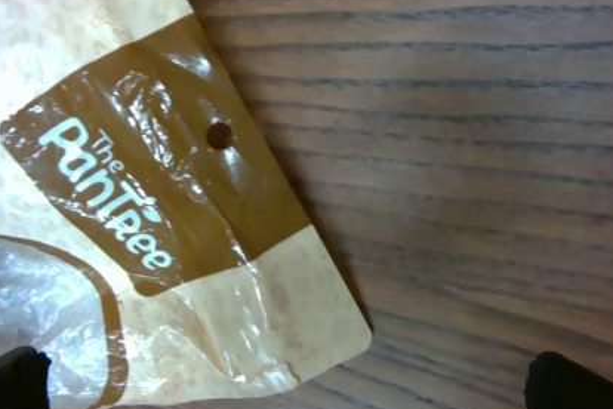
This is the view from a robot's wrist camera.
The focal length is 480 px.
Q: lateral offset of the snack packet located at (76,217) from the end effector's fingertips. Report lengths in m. From here, 0.066 metres to the left.
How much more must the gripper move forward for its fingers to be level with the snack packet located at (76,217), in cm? I'd say 5.5 centimetres.
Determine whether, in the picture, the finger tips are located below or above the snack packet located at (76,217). The finger tips appear below the snack packet located at (76,217) in the picture.
